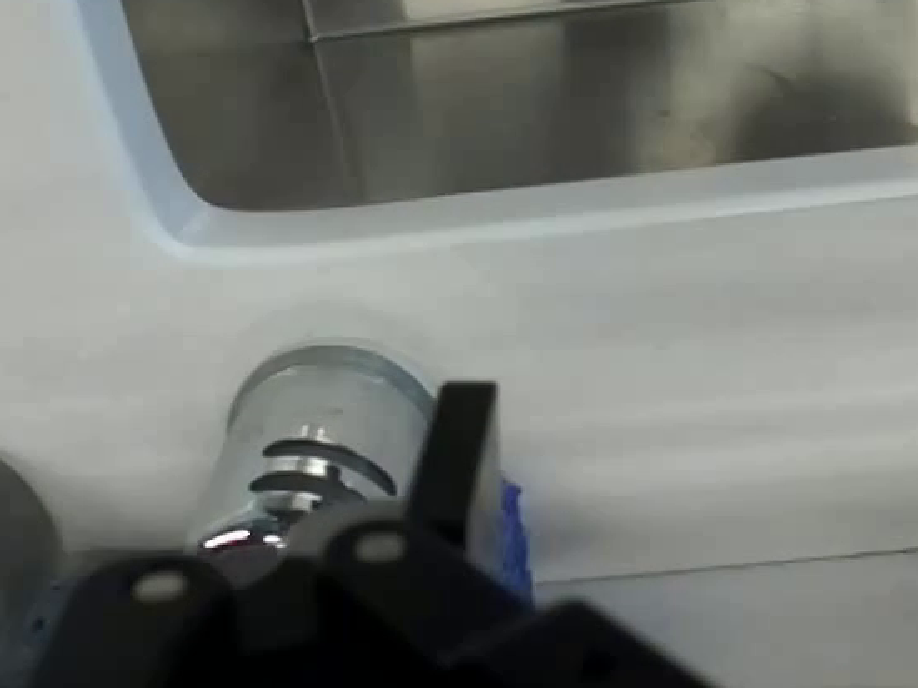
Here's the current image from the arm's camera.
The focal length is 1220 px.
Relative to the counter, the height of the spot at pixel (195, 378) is 0.000 meters.
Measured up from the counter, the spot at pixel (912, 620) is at 0.019 meters.
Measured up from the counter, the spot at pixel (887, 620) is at 0.019 meters.
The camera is 0.222 meters above the counter.
